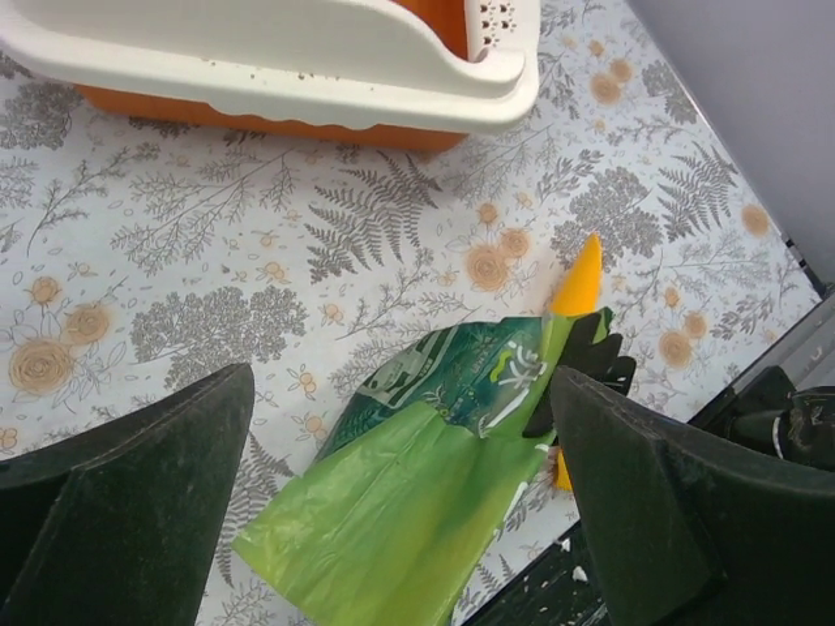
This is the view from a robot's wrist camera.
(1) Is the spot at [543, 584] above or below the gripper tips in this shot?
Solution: below
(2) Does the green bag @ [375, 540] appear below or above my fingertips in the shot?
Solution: below
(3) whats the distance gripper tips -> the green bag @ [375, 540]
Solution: 135 millimeters
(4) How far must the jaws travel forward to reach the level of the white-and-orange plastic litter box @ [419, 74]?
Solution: 281 millimeters
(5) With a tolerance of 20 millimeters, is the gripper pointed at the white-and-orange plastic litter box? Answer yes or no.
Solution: no
